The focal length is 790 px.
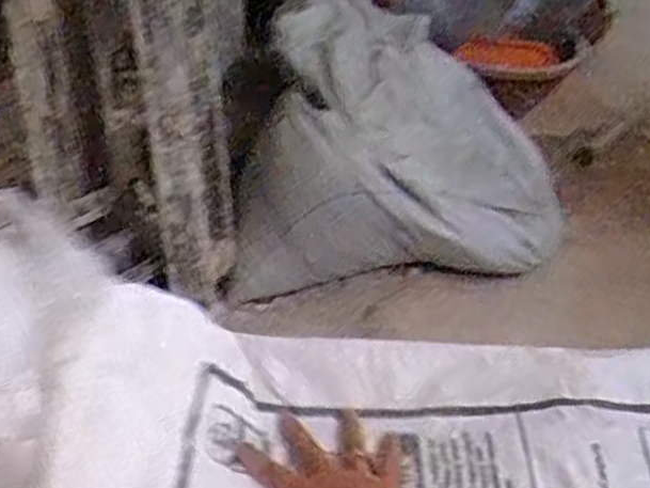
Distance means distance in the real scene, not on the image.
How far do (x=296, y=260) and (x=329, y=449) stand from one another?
1.345ft

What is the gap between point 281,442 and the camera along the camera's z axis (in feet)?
2.044

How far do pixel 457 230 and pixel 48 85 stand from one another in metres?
0.550

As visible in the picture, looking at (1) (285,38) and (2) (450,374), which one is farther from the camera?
(1) (285,38)

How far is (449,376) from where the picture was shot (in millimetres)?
661

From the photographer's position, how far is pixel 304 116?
1.001 m

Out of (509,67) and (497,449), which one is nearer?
(497,449)

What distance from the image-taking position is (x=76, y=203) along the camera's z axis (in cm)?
106.4

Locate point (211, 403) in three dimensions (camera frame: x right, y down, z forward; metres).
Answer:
(-0.089, 0.125, 0.617)

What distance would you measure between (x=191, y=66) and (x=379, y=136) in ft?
1.006

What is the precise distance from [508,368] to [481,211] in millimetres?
429

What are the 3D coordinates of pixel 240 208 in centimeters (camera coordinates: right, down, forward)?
(-10.9, -4.5, 101.3)

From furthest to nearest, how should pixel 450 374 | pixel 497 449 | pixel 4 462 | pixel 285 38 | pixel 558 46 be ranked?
pixel 558 46
pixel 285 38
pixel 450 374
pixel 497 449
pixel 4 462

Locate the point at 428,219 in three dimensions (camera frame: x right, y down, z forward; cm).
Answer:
(12.6, -3.0, 96.2)

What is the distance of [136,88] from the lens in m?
0.894

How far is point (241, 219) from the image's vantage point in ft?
3.314

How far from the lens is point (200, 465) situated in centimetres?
57.4

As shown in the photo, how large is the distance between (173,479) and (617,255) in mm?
756

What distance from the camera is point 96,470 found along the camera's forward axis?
499mm

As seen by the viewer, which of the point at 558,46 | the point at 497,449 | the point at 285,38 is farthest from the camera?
the point at 558,46

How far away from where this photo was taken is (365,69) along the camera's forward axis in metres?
1.087

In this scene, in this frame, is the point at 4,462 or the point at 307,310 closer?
the point at 4,462

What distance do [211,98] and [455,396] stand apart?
1.637ft
